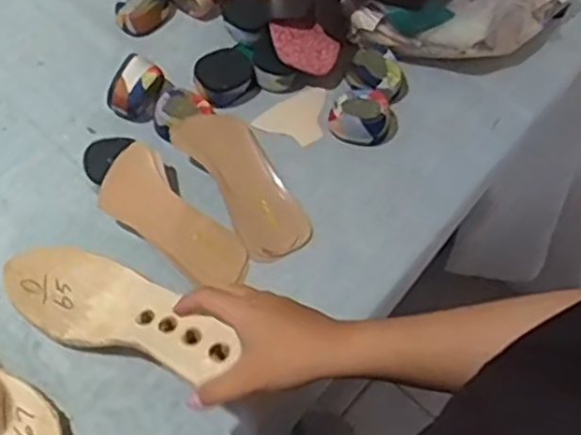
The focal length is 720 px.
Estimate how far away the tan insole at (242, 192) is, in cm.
70.5
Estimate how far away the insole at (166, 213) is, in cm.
68.5
